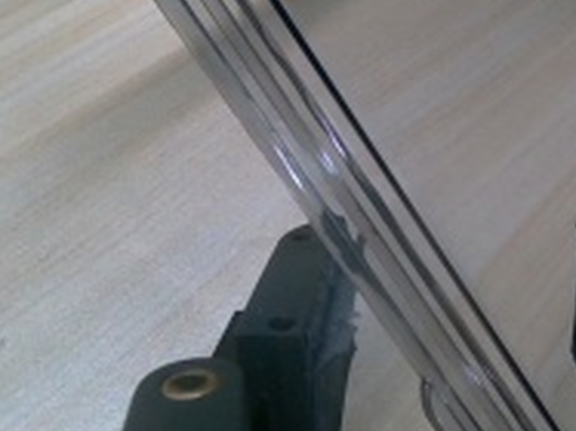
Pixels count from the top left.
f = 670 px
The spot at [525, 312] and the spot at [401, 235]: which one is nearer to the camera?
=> the spot at [401, 235]
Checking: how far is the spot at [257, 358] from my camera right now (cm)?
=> 7.4cm
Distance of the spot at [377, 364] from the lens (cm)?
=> 13.3cm
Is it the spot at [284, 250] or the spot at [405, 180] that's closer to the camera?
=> the spot at [284, 250]
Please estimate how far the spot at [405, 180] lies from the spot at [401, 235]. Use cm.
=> 7.5cm
